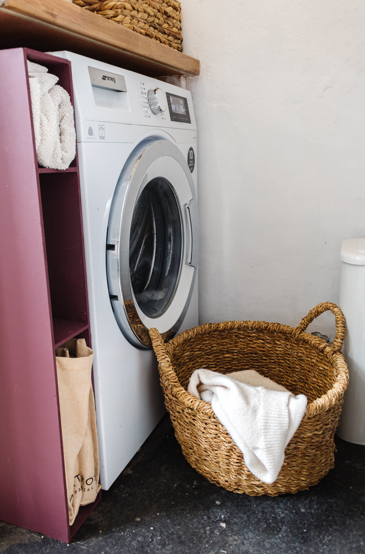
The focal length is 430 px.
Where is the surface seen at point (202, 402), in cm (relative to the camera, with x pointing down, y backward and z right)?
(34, -117, 5)

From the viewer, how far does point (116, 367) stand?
1232 millimetres

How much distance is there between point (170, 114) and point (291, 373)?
1010 mm

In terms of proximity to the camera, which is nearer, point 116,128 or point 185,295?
point 116,128

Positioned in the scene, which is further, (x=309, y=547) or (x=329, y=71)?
(x=329, y=71)

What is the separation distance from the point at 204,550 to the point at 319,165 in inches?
50.5

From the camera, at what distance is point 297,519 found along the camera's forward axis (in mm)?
1176

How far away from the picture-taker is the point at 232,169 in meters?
1.70

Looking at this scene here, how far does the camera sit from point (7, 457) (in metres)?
1.12

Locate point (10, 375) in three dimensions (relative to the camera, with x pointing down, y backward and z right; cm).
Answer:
(24, -105, -41)

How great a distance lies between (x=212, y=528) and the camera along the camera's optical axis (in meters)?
1.16

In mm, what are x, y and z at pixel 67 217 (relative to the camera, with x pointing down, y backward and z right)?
(-144, -1040, -277)

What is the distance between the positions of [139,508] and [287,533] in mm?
405

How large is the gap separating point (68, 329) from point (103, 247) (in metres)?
0.22

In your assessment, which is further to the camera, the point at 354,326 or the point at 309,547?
the point at 354,326

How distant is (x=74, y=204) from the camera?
3.36 ft

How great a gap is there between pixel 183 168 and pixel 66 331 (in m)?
0.71

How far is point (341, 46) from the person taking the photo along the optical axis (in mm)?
1466

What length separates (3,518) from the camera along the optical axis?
1.17m

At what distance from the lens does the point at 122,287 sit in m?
1.15

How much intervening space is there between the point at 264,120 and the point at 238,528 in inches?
53.0
